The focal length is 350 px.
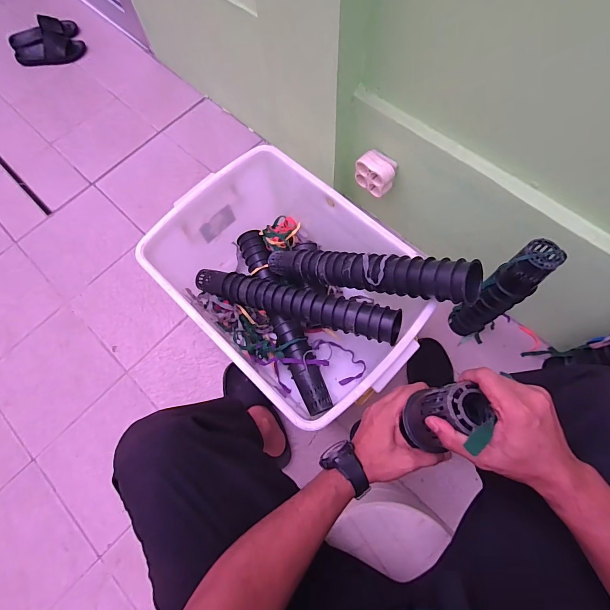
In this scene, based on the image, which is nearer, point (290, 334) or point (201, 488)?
point (201, 488)

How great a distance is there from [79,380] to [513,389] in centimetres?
100.6

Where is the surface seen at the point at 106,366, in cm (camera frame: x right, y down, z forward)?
(-53.2, 16.4, 94.6)

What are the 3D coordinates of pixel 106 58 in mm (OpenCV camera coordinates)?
(-790, -981, 1406)

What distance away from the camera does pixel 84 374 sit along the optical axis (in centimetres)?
94.0

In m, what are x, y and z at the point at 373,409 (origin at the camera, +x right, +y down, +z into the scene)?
(0.091, 0.141, 0.473)

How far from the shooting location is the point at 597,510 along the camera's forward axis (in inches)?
12.47

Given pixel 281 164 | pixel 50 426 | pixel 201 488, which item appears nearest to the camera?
pixel 201 488

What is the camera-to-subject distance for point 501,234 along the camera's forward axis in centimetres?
80.9

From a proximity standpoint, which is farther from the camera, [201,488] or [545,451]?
[201,488]

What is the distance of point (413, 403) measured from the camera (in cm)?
44.7

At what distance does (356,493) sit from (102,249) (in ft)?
3.290

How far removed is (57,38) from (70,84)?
185 mm

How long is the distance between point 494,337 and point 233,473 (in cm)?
77.6

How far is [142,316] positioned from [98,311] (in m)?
0.125

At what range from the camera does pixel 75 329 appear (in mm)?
985

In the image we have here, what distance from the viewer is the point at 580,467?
342 millimetres

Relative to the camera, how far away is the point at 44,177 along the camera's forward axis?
1.205m

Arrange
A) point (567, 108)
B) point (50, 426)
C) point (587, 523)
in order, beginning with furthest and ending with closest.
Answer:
1. point (50, 426)
2. point (567, 108)
3. point (587, 523)

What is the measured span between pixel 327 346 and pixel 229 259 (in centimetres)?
36.6

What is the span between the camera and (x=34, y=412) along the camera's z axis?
901 mm

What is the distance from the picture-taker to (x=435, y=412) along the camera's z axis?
1.260 feet

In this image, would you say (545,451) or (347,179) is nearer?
(545,451)
